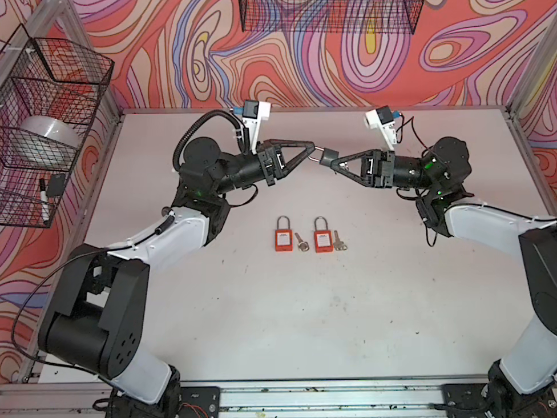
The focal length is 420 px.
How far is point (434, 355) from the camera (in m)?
0.814
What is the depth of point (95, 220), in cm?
101.0
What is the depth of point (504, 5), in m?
1.046
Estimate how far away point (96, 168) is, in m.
1.148
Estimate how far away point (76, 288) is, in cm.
46.4
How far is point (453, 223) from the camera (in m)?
0.677
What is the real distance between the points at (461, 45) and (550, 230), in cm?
72.8
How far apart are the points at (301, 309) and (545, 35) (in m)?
0.929
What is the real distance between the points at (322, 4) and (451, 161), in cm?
56.0
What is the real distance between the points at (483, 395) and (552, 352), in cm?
27.3
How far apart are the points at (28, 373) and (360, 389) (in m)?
0.632
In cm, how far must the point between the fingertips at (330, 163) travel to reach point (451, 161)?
20.5
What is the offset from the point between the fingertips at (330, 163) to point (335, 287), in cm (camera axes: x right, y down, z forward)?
2.3, 27.2, 14.7
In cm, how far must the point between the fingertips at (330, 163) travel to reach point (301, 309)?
33.0
